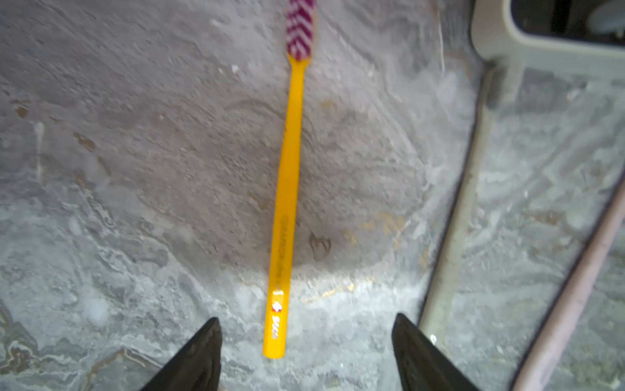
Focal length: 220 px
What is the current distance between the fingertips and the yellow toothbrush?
Around 137 millimeters to the yellow toothbrush.
